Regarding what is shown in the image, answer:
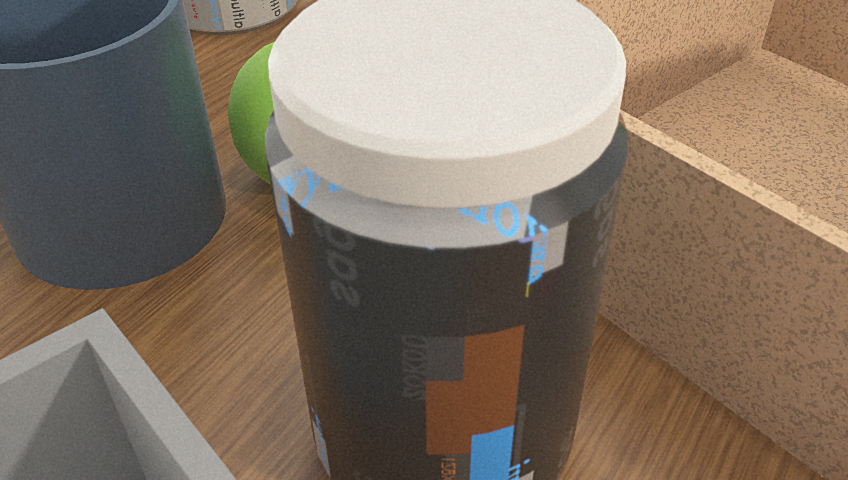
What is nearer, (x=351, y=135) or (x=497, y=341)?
(x=351, y=135)

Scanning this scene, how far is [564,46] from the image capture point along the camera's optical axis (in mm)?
169

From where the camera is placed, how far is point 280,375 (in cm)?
27.1

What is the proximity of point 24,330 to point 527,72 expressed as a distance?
8.23 inches

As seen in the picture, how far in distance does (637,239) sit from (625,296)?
25 millimetres

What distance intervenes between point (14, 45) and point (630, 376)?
0.807 feet

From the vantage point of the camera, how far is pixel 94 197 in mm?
274

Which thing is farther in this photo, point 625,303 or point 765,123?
point 765,123

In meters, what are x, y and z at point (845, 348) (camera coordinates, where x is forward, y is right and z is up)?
(0.215, 0.108, -0.028)

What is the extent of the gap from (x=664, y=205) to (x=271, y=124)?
0.392 feet

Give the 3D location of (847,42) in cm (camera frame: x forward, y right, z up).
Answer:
(38.1, 19.2, 8.9)

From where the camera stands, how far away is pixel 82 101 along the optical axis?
9.92 inches

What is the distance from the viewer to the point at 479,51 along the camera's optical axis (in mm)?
168

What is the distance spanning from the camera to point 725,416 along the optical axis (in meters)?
0.257

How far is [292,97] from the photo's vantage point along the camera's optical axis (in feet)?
0.516

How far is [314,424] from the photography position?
0.229 metres

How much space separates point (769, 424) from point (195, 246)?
204 millimetres

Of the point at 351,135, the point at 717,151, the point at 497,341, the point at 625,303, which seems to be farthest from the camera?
the point at 717,151

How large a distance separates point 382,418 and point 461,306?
4.4cm

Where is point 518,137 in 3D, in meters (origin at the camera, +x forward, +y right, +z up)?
(0.147, 0.016, 0.018)

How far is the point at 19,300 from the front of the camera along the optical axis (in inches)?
11.69

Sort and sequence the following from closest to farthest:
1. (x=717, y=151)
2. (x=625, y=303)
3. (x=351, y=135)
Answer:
(x=351, y=135) → (x=625, y=303) → (x=717, y=151)
